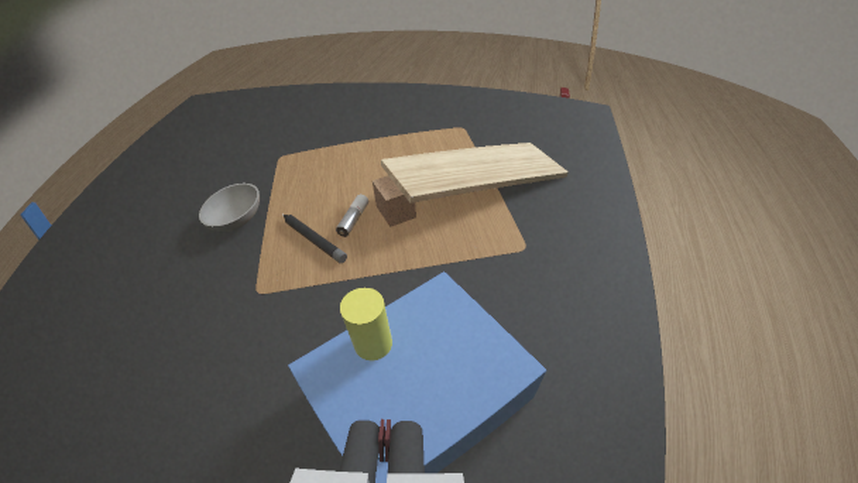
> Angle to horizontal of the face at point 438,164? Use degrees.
10
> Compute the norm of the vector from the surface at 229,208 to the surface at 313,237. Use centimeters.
18.0
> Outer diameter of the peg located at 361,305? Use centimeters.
3.2
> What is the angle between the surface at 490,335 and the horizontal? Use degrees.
0
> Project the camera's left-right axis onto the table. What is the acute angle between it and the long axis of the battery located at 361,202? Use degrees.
73
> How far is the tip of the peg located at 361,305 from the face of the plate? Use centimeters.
5.4
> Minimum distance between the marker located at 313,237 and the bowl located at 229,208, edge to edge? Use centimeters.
3.9
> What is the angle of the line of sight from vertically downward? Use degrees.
45
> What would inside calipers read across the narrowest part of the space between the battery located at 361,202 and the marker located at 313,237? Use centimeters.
1.8
